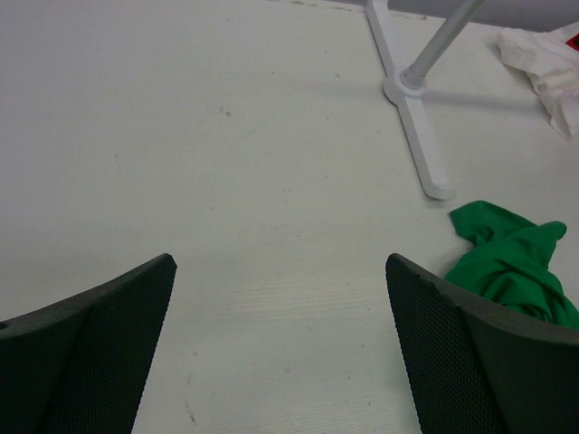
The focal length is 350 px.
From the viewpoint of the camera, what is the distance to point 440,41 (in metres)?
0.440

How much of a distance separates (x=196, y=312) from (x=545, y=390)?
33.3 cm

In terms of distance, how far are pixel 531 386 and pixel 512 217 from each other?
0.478 metres

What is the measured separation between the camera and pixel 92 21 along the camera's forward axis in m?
0.459

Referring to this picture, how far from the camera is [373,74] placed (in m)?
0.538

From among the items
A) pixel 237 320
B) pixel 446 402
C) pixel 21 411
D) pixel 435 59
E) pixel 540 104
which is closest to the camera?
pixel 21 411

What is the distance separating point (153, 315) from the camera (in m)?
0.123

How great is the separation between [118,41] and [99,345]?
0.486 m

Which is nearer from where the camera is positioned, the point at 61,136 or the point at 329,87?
the point at 61,136

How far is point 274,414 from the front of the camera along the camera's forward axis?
33.6cm

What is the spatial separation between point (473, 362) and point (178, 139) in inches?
16.04

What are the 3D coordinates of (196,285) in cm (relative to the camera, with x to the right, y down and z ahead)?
(-10.2, 6.8, 36.5)

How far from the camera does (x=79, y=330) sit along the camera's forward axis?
0.084 m

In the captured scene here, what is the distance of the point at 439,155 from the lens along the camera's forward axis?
480mm

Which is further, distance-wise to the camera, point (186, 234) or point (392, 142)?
point (392, 142)

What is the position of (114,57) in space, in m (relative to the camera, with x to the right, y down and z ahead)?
(-0.231, -0.208, 0.446)

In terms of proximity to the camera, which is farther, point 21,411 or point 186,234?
point 186,234

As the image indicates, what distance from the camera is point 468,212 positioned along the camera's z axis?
46.6 cm

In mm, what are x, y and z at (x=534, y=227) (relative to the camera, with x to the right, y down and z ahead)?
(296, 9, 432)

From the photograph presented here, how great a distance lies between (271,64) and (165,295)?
0.444 metres

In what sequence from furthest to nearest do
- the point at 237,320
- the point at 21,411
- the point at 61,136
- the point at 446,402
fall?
the point at 61,136 → the point at 237,320 → the point at 446,402 → the point at 21,411

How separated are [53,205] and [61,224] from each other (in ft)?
0.076

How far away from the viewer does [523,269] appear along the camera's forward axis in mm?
369
